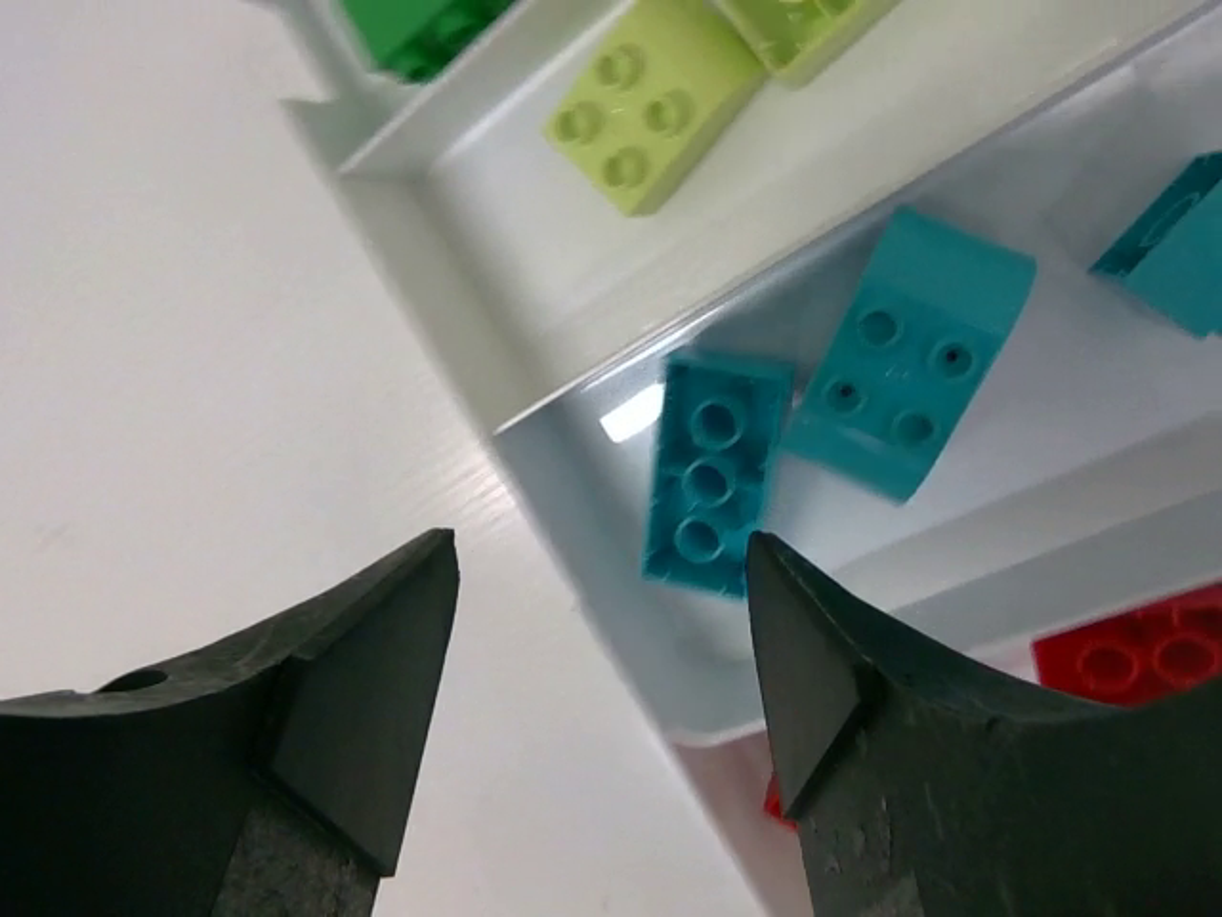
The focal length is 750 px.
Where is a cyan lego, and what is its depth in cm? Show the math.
Location: (936, 310)
Edge pixels: (852, 476), (969, 236)
Apparent span = √((969 - 852)² + (476 - 236)²) = 267 px
Physical span ≈ 5.7 cm
Distance from the camera = focal length × physical span / apparent span = 750 × 5.7 / 267 = 16.0 cm
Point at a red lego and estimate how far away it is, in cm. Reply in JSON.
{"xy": [1156, 650], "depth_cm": 17.5}
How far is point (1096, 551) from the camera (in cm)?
18.5
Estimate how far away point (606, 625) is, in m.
0.206
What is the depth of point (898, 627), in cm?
9.5
